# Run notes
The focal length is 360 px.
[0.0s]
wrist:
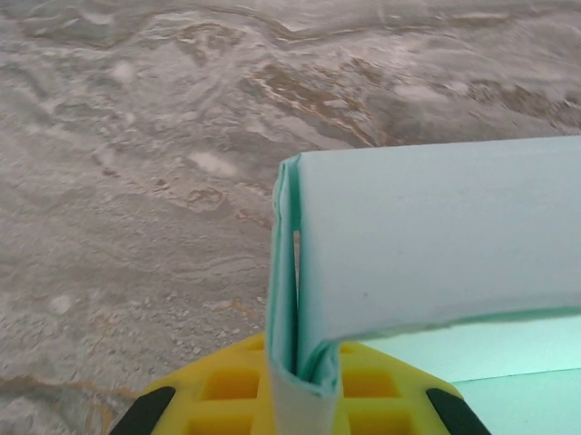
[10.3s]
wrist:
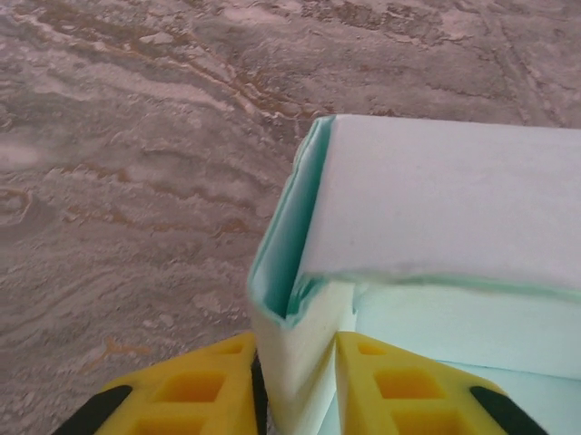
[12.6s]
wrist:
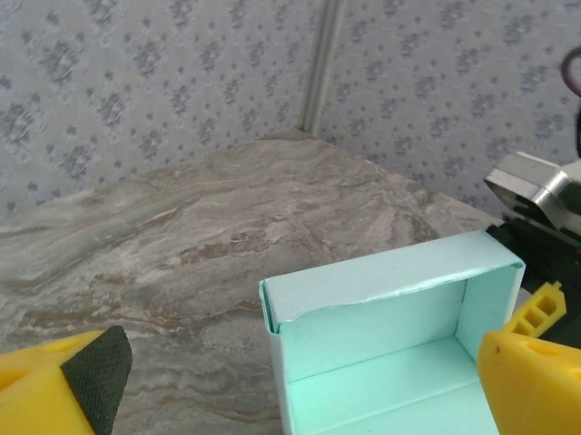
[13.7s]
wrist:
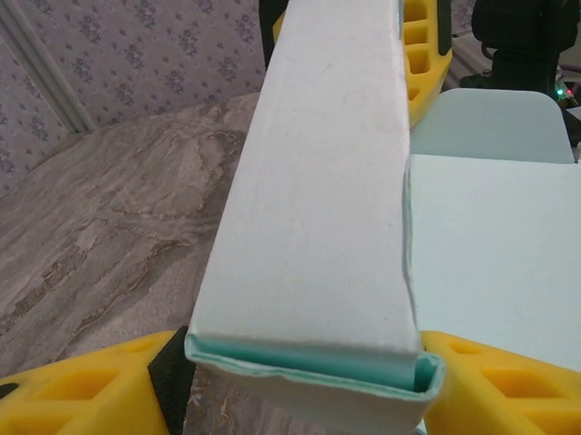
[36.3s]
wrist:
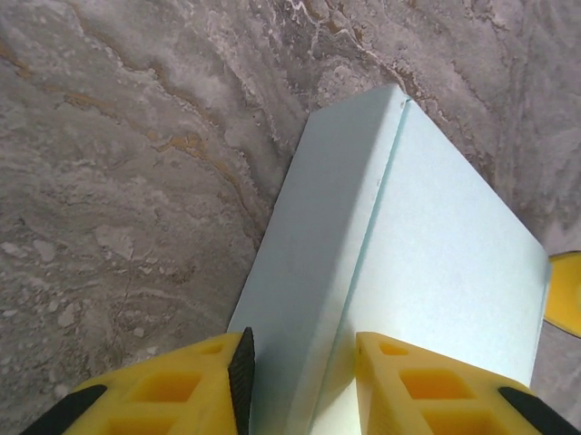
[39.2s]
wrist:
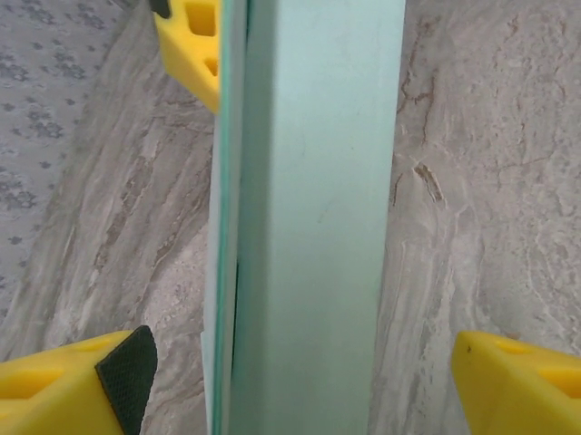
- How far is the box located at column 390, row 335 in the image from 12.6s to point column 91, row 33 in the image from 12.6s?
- That's roughly 47.0cm.
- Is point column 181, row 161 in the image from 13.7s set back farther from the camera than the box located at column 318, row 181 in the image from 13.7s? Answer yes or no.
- yes
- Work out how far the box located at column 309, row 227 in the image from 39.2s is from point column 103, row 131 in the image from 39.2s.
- Somewhere around 47.7cm.
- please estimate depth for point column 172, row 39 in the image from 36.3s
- Roughly 10.0cm.
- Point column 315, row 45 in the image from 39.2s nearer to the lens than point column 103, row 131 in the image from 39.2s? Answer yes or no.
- yes
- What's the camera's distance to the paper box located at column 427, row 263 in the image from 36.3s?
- Roughly 11.2cm.
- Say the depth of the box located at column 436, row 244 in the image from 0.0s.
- I'd say 6.8cm.
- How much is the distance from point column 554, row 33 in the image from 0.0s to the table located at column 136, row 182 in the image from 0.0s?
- Estimated: 35.0cm.
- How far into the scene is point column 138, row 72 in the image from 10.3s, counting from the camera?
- Roughly 17.4cm from the viewpoint.
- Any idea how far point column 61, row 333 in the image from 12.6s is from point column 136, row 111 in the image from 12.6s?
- Roughly 33.2cm.
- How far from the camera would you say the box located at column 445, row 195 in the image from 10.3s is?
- Roughly 6.7cm.
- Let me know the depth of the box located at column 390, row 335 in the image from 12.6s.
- Estimated at 25.2cm.
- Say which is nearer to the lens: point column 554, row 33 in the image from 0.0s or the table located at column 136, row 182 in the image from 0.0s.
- It's the table located at column 136, row 182 in the image from 0.0s.
